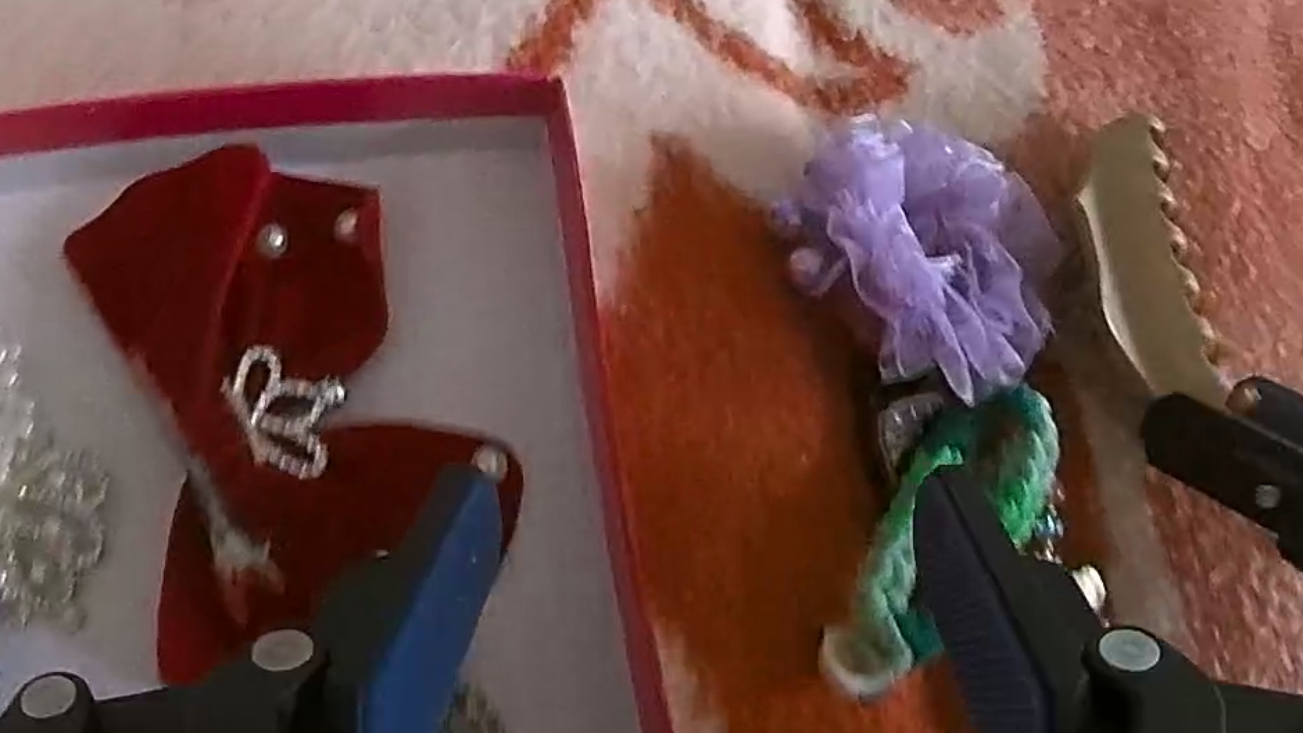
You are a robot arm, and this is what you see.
Prompt: If the lilac scrunchie located at [941, 243] were nudged slightly to the left in the image, would the gap between it and the red velvet bow located at [217, 256] in the photo shrink?
Response: yes

Prompt: Scanning the photo from the right edge inward, does the lilac scrunchie located at [941, 243] show up later than the red velvet bow located at [217, 256]?
Response: no

